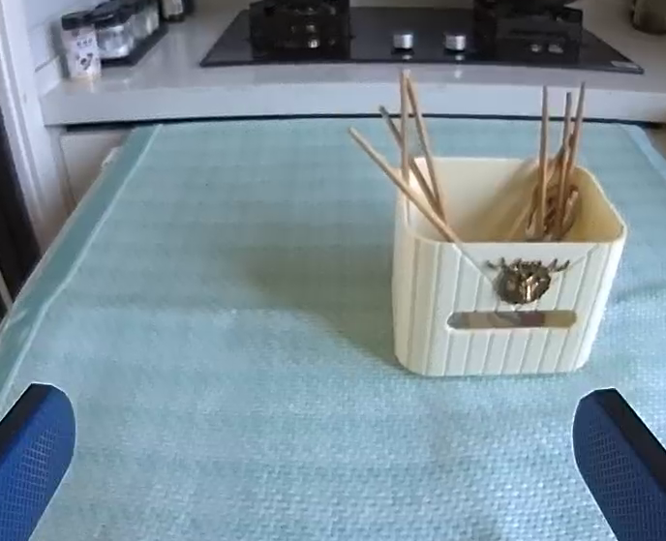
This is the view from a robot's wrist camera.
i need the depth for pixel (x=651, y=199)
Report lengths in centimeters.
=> roughly 67 cm
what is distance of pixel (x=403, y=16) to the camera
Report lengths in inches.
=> roughly 46 in
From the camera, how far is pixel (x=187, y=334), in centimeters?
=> roughly 50 cm
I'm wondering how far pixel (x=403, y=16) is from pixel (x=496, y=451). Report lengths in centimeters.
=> roughly 102 cm
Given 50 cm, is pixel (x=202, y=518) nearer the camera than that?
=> yes
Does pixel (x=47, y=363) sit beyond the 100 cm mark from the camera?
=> no
